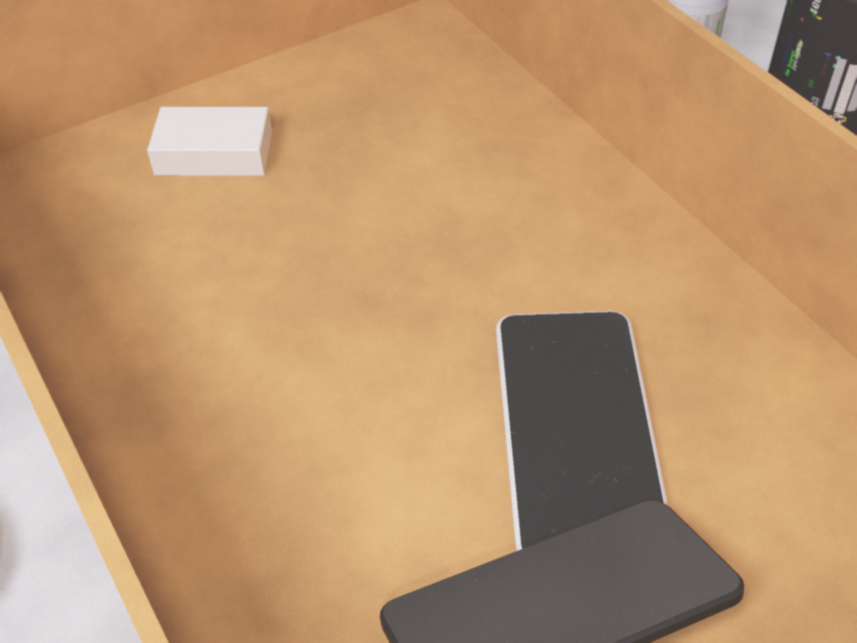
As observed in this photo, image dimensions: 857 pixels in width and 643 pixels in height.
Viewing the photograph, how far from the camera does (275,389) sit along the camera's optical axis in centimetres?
57.6

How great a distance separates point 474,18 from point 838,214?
0.347 meters

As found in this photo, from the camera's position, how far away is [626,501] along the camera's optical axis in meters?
0.517

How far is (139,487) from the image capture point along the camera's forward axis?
0.537m

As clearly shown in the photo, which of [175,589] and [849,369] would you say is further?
[849,369]

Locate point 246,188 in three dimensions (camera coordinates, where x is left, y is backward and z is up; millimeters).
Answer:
(117, -682, 85)

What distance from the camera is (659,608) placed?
1.470ft

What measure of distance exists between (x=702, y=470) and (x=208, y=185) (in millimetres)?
357

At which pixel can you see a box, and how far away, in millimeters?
[211, 141], 679 millimeters

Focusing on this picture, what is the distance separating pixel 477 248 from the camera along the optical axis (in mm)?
643

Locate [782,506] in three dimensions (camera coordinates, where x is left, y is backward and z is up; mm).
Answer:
(-175, -522, -91)

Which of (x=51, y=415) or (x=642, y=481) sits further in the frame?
(x=642, y=481)

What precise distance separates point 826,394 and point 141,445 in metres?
0.364

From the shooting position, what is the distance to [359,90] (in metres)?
0.747

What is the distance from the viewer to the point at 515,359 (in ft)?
1.889

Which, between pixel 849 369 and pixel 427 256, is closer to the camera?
pixel 849 369

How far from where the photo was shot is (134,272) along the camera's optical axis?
0.636 meters

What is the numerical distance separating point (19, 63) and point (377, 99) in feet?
0.768
